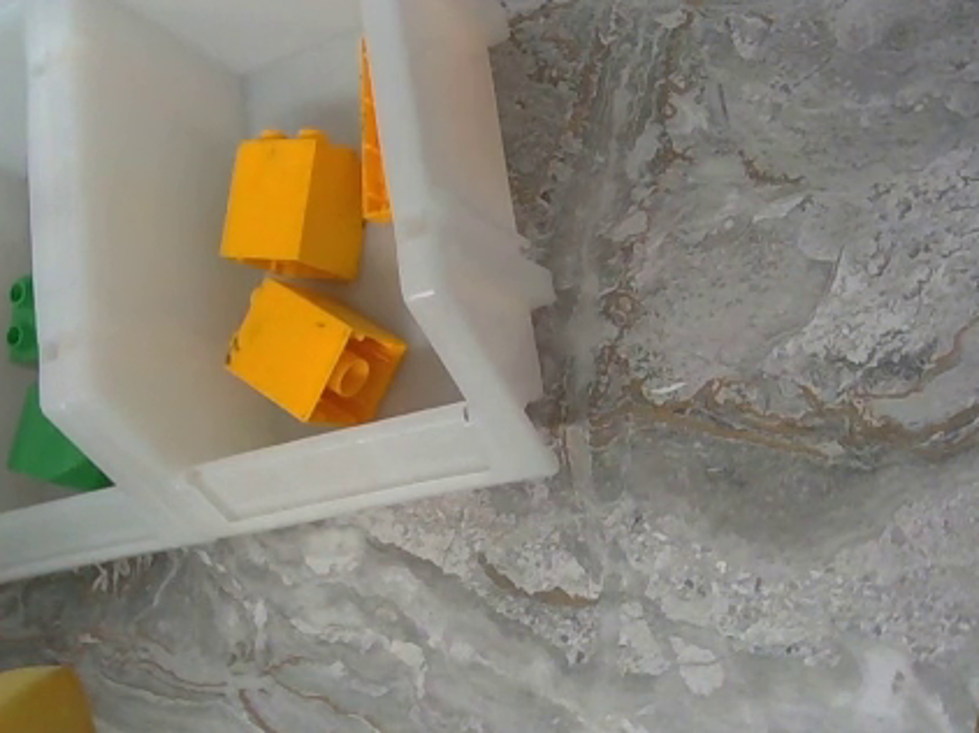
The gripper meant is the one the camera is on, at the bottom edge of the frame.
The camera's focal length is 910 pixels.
the small green plastic brick at pixel (42, 453) horizontal offset from tool tip: 17.2 cm left
the small green plastic brick at pixel (42, 453) approach-axis distance ahead of gripper: 20.6 cm
